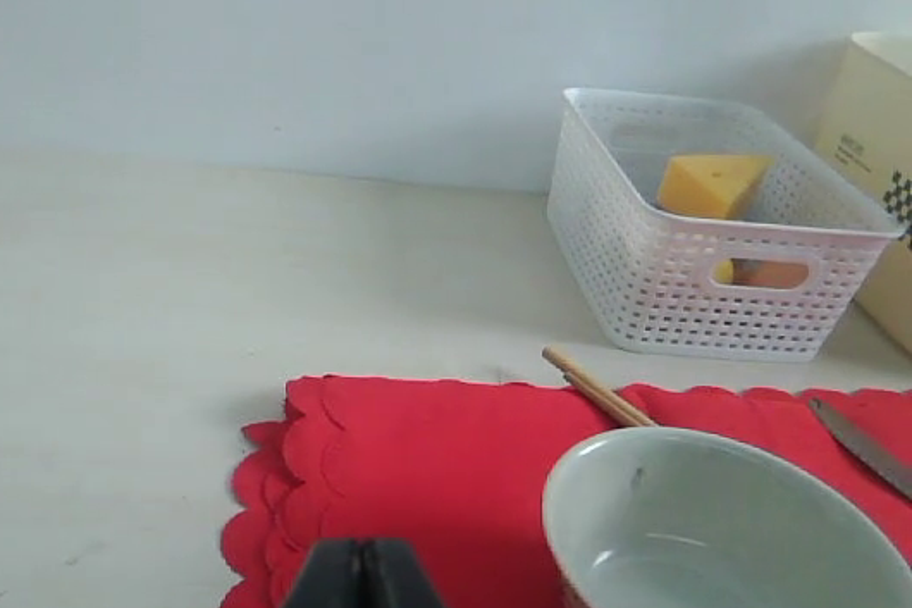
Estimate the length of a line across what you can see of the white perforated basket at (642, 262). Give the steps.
True size: about 22.2 cm
Edge pixels: (548, 213), (885, 247)
Size in the image = sqrt((885 - 548)^2 + (247 - 213)^2) = 339 px
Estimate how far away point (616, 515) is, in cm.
35.5
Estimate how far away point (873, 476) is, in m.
0.416
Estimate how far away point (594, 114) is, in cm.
61.9
